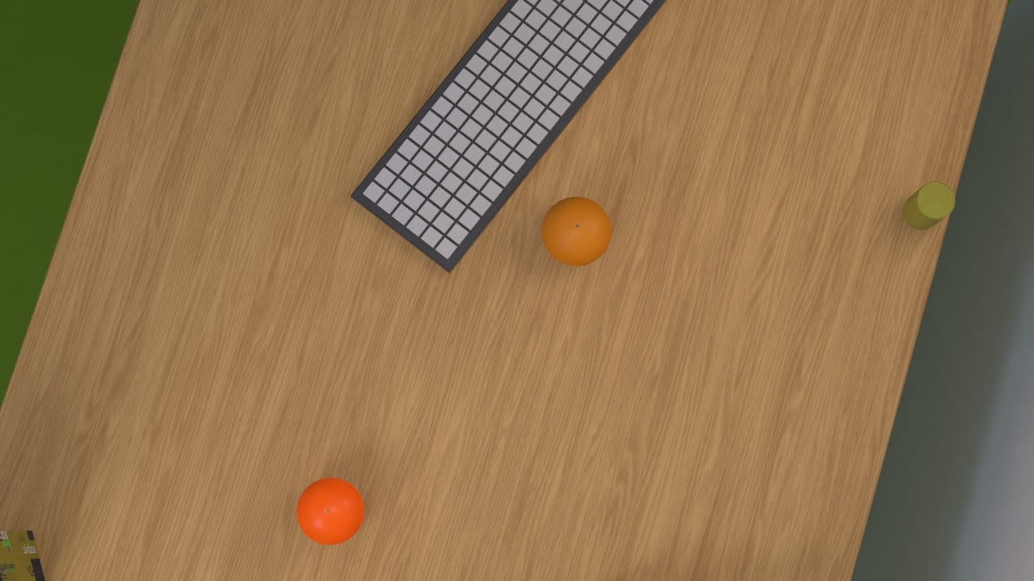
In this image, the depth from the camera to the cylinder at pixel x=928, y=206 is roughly 171cm.
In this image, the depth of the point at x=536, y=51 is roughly 178cm.
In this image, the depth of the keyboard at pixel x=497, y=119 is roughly 177cm.
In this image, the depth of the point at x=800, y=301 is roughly 176cm.
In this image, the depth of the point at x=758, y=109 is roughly 179cm.
